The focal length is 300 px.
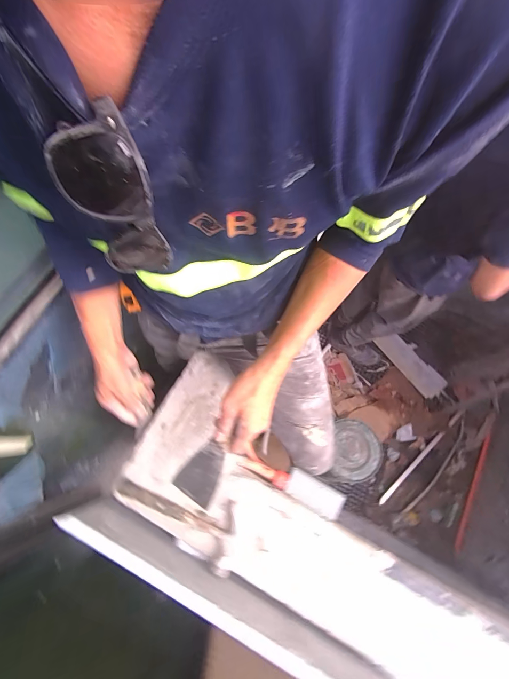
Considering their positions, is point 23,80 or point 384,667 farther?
point 384,667

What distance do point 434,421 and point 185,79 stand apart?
1.986 metres

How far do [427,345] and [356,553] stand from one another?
5.175 ft

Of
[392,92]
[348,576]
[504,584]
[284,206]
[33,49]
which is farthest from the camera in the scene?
[504,584]

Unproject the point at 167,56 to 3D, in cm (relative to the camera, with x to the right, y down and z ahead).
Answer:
(-3.9, -12.8, 13.7)

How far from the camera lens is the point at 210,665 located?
23.56 inches

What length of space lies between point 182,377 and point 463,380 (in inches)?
73.63

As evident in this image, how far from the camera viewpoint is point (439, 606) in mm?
528

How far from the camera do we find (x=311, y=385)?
0.554m

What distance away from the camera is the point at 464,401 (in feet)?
5.804

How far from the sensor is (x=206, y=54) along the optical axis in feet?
0.449

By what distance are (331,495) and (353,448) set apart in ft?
2.498

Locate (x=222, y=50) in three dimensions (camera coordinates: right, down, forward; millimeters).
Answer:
(-14, -130, 136)

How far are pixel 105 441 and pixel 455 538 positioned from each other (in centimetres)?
173.8

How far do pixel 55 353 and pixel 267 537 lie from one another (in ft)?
1.756

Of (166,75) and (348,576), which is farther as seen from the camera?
(348,576)

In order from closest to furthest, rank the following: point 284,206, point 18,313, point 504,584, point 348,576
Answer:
point 284,206 < point 18,313 < point 348,576 < point 504,584

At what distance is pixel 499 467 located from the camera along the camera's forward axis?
156.8 centimetres

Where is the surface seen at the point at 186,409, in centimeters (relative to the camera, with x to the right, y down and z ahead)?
(-13.7, 14.1, 60.9)

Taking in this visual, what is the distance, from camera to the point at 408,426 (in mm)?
1729

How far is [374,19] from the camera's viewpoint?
0.134 meters

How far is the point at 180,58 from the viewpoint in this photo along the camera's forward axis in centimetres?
13.7

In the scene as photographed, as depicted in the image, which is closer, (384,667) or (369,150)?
(369,150)
